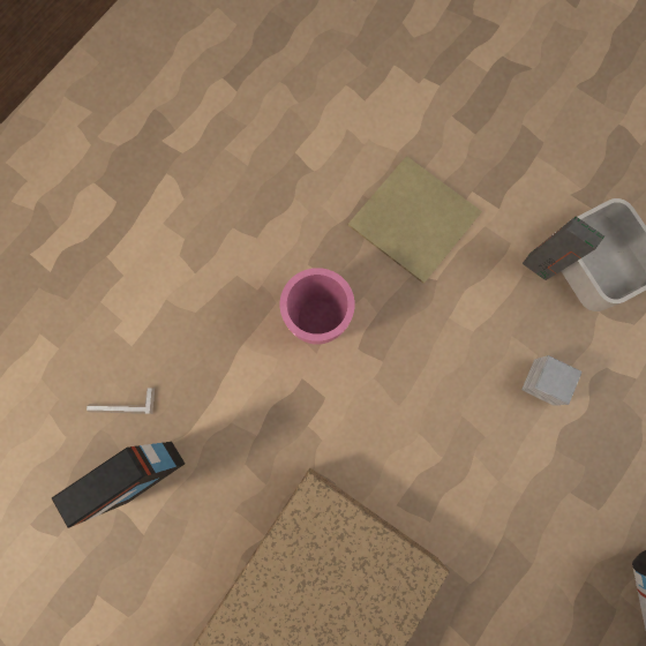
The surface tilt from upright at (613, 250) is 90 degrees.
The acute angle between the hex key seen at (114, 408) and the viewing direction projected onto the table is 90 degrees.
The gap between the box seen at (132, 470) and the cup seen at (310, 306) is 11 centimetres.
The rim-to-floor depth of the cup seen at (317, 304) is 5 centimetres.
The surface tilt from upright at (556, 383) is 90 degrees.
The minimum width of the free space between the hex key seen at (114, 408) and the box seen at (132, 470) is 2 centimetres.
